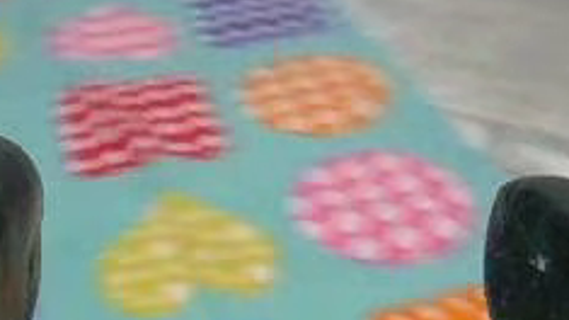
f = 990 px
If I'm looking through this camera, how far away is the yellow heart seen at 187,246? 69.7 cm.
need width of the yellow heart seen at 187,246 11.7 cm.
